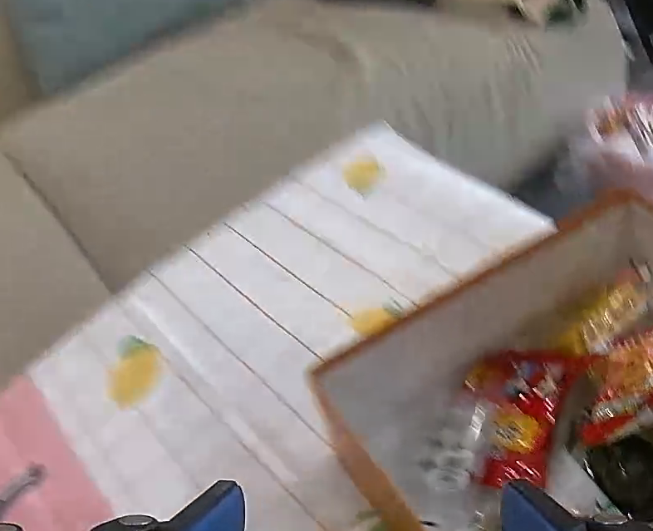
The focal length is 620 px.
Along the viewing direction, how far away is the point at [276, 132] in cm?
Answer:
79.5 cm
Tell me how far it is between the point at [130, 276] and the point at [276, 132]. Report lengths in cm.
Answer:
26.4 cm
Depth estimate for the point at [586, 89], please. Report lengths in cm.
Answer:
104.3 cm
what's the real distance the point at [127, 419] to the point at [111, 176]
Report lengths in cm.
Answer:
40.4 cm
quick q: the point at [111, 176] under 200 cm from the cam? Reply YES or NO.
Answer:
YES
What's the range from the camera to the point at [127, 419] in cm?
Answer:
52.1 cm
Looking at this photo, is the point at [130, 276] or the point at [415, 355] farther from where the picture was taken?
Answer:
the point at [130, 276]
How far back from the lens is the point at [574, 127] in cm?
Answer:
104.7 cm
